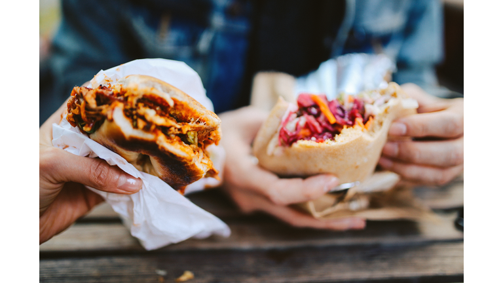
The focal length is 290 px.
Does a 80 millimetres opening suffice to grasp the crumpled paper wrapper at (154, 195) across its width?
Nope.

